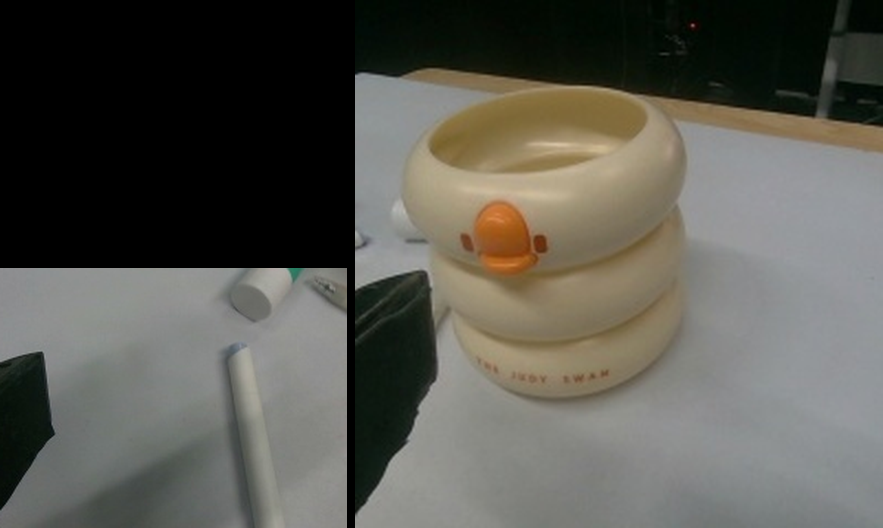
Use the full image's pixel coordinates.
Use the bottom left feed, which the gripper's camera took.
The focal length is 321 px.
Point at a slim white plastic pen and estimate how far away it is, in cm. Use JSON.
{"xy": [253, 434], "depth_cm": 15.6}
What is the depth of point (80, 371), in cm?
16.5
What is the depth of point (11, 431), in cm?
7.2
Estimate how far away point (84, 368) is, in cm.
16.5
